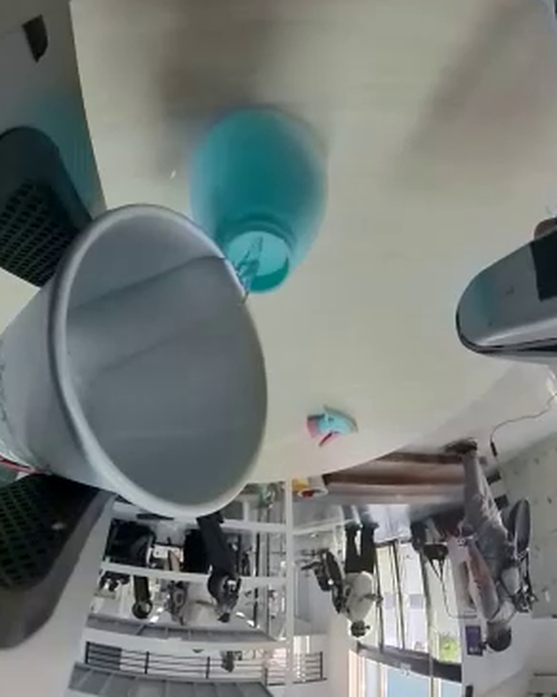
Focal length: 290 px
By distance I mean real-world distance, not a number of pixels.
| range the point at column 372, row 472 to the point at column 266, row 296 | 267.5 cm |
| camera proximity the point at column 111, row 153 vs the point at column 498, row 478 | The point at column 111, row 153 |
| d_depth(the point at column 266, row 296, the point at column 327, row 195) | 6.8 cm |
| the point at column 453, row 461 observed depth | 253.6 cm |
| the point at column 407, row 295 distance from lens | 28.1 cm |
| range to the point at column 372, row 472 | 249.4 cm |
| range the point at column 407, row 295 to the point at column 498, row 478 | 428.4 cm |
